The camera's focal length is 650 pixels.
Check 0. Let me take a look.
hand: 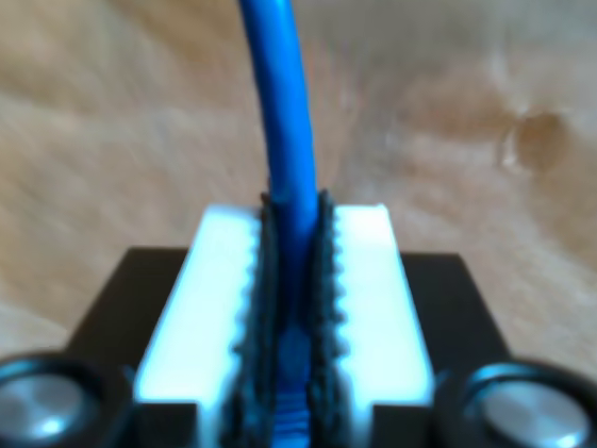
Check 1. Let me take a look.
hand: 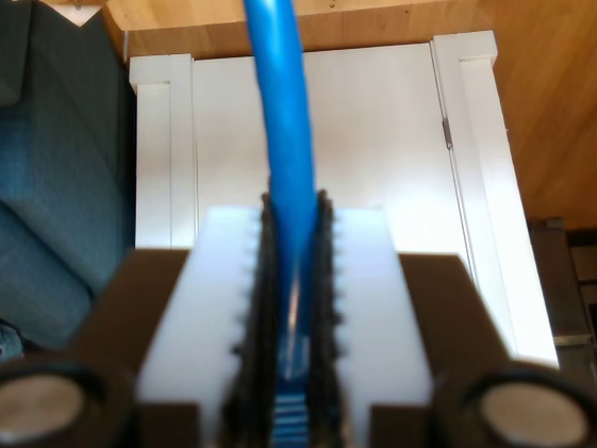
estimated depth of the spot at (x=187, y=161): 61.0 in
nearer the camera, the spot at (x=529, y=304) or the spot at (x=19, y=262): the spot at (x=19, y=262)
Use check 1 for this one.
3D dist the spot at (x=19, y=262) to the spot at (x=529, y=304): 42.3 in
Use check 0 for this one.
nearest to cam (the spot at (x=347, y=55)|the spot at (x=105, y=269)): the spot at (x=347, y=55)
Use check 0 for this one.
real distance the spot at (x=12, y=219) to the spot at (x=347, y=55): 3.6 in
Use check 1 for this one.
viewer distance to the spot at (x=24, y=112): 40.5 in
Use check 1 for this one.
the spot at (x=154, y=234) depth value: 57.5 in
